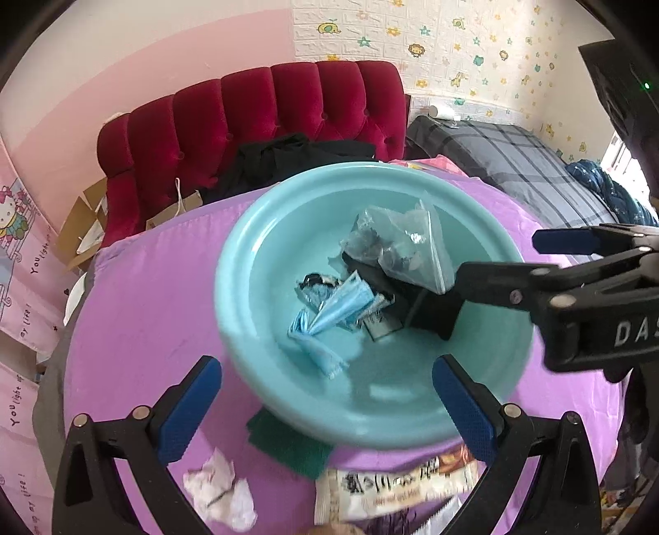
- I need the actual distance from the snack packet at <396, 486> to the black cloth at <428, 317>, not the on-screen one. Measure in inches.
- 6.2 inches
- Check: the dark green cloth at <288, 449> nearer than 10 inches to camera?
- Yes
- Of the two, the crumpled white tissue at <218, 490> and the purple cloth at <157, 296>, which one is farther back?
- The purple cloth
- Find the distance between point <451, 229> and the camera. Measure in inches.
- 9.9 inches
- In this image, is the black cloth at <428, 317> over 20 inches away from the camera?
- No
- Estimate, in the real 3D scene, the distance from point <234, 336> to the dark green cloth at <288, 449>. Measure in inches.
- 4.6 inches
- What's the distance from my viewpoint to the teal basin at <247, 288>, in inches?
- 7.8 inches
